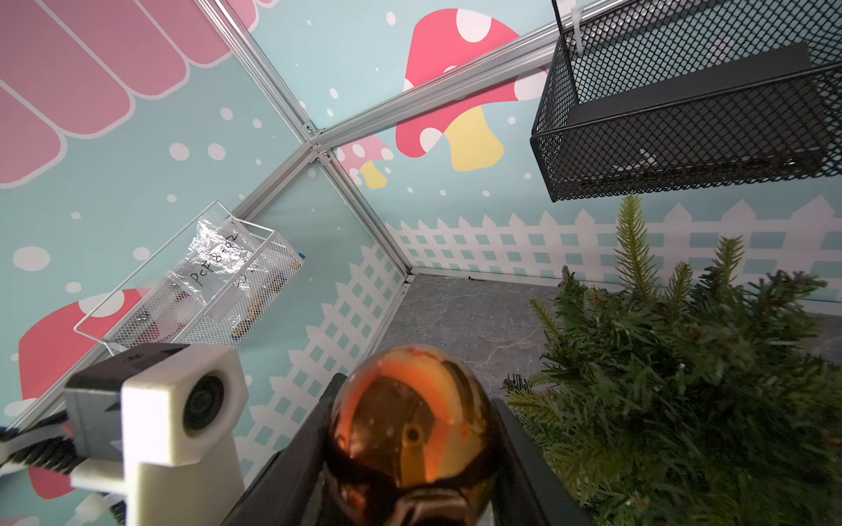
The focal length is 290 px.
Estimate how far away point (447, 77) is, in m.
0.419
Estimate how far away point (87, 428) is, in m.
0.102
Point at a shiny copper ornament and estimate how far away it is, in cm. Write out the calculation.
Position in the image: (413, 441)
Edge pixels: (330, 435), (498, 435)
Size in the image = 498 - 330 = 168 px
Physical size ≈ 4.3 cm
Distance = focal length × physical size / size in the image = 290 × 4.3 / 168 = 7.4 cm
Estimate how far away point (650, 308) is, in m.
0.160
